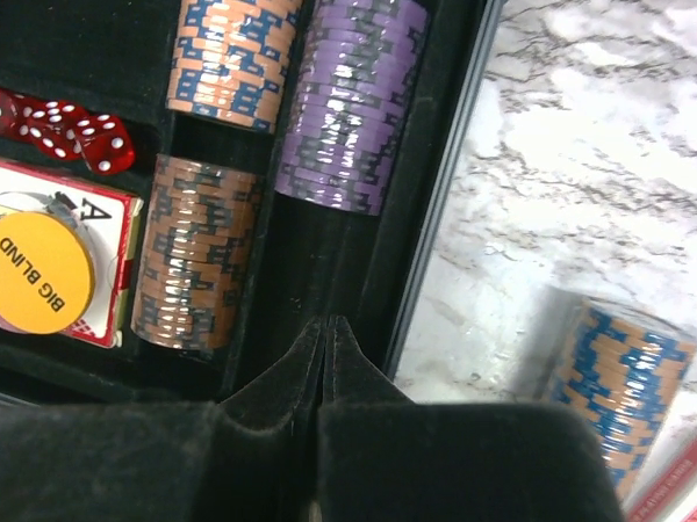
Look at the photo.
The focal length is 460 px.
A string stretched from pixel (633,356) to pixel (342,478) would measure 16 cm.
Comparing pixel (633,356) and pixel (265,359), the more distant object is pixel (265,359).
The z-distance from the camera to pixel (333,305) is 19 cm.
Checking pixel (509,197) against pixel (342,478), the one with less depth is pixel (342,478).
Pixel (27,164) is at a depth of 19 cm.
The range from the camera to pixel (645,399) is 15 cm.
